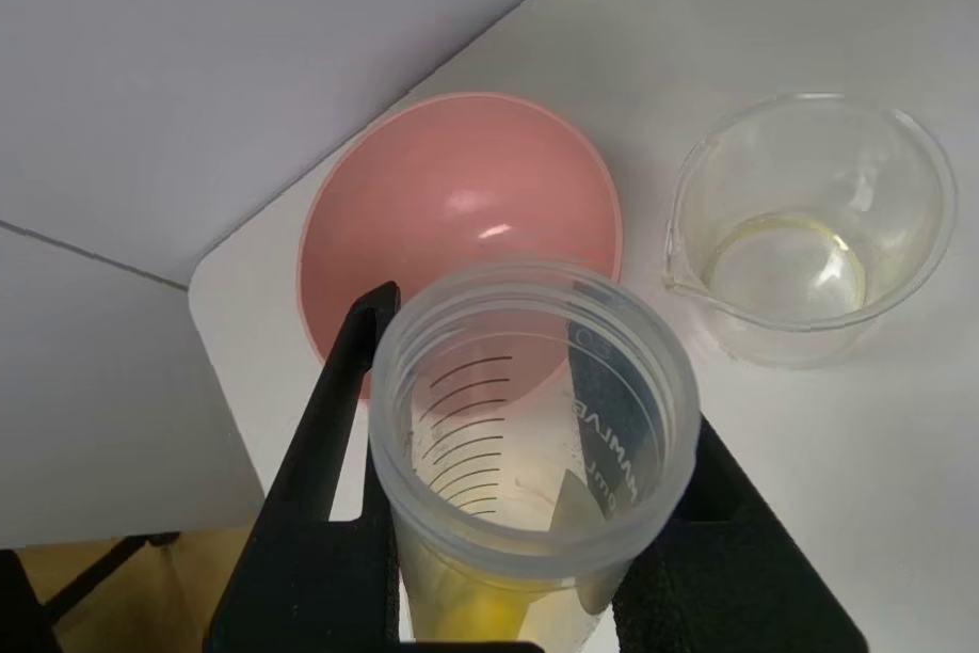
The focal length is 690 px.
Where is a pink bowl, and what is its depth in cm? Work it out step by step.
Position in the image: (470, 182)
Edges: (299, 249), (605, 166)
Size in the image = sqrt((605 - 299)^2 + (249 - 166)^2) = 317 px
True size ≈ 14.5 cm
Distance = focal length * true size / size in the image = 690 * 14.5 / 317 = 31.6 cm
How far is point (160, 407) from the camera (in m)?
0.589
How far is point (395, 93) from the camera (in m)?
0.405
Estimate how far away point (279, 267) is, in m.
0.426
